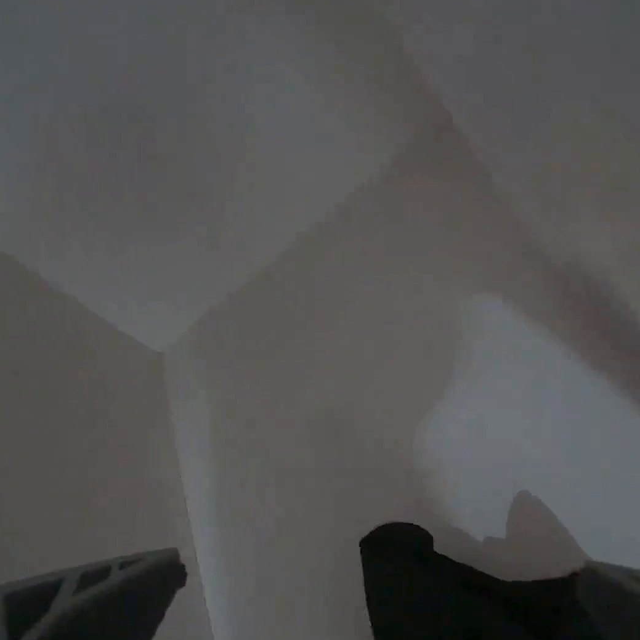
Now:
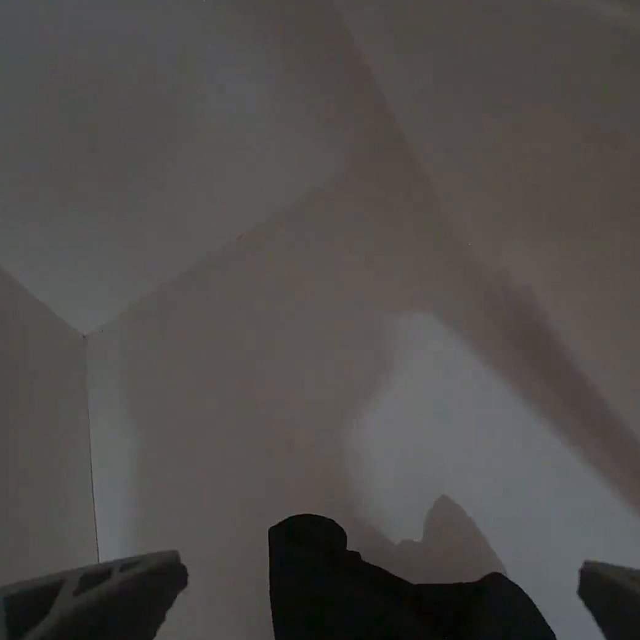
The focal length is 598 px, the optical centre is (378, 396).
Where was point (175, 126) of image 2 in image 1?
[222, 143]
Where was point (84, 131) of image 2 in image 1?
[136, 160]
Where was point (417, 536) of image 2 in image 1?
[500, 532]
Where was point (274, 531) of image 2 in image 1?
[365, 540]
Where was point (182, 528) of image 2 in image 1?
[274, 534]
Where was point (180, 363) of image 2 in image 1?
[254, 372]
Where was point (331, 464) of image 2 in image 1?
[410, 463]
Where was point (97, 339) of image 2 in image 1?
[172, 354]
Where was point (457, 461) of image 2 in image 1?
[534, 454]
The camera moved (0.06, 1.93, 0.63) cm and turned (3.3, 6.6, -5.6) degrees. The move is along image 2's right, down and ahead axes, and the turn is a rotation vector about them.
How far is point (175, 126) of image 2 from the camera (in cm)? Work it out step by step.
In image 1: (222, 143)
Lens distortion: too large to triangulate
Estimated depth ≈ 38.8 cm
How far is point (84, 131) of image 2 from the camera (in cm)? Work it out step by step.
In image 1: (136, 160)
Lens distortion: too large to triangulate
Estimated depth ≈ 36.7 cm
